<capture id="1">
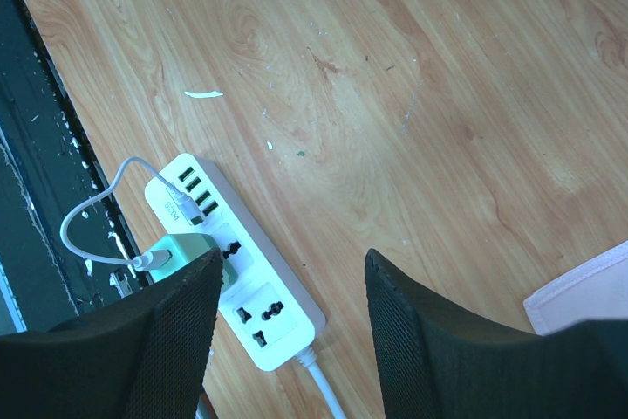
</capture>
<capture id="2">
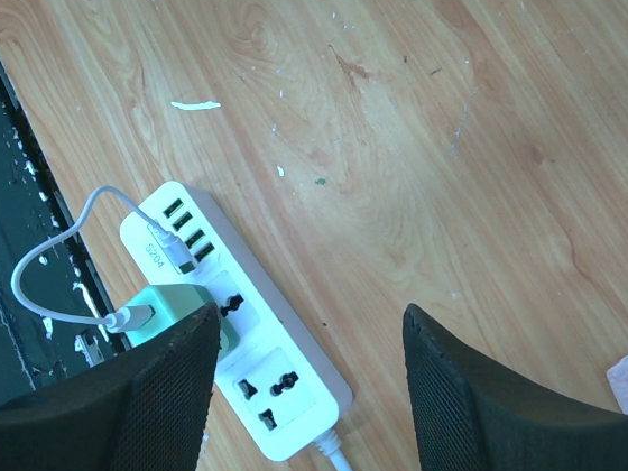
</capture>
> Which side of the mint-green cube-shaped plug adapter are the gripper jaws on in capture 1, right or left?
right
